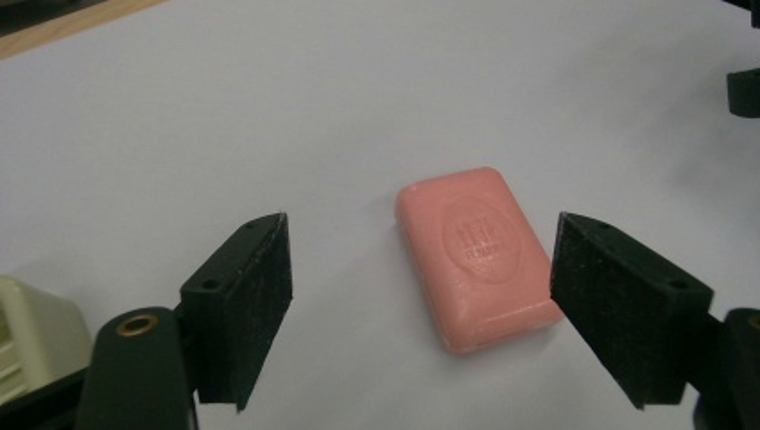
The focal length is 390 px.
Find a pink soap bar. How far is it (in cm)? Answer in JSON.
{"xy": [481, 260], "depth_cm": 15.7}
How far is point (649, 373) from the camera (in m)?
0.070
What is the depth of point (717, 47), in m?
0.278
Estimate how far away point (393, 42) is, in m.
0.281
